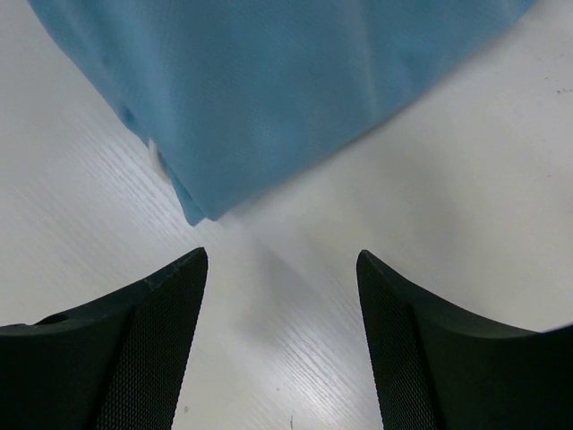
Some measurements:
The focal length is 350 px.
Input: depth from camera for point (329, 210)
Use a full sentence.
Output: From where the picture was taken, point (329, 210) is about 199 mm away.
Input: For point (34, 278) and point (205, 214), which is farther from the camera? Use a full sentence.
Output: Given point (34, 278) and point (205, 214), the farther one from the lens is point (34, 278).
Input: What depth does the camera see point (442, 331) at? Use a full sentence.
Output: Point (442, 331) sits 67 mm from the camera.
